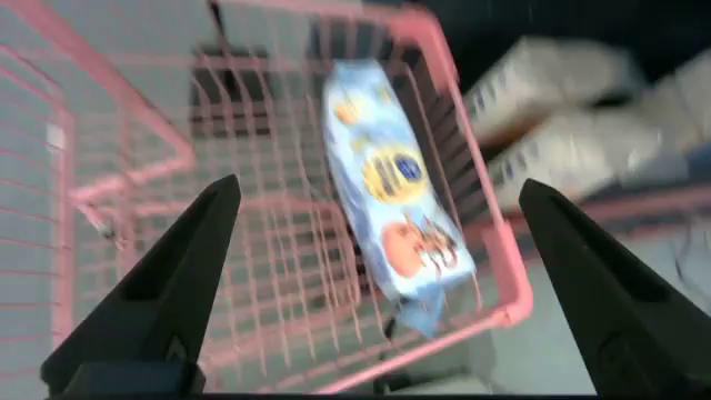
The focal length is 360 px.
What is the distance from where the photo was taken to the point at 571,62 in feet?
1.577

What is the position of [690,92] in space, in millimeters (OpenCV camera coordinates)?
(461, -163, 504)

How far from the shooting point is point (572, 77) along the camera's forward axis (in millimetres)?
474

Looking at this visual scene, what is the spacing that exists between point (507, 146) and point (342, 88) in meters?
0.319

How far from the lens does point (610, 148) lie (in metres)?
0.453

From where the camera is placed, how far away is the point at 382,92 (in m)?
0.348

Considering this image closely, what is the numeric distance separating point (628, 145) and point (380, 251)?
37.6cm

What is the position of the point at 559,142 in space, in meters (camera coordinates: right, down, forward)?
(0.239, -0.079, 0.427)

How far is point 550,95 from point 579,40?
264 mm

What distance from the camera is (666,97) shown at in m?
0.530

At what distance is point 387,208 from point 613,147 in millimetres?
334

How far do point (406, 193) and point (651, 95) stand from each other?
48.4 cm

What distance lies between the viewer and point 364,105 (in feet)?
1.123

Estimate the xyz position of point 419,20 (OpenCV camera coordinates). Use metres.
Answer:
(0.066, -0.190, 0.367)

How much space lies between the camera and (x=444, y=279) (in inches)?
12.08

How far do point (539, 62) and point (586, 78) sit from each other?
0.074 m

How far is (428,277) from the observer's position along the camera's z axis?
0.996ft

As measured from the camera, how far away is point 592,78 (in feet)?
1.587
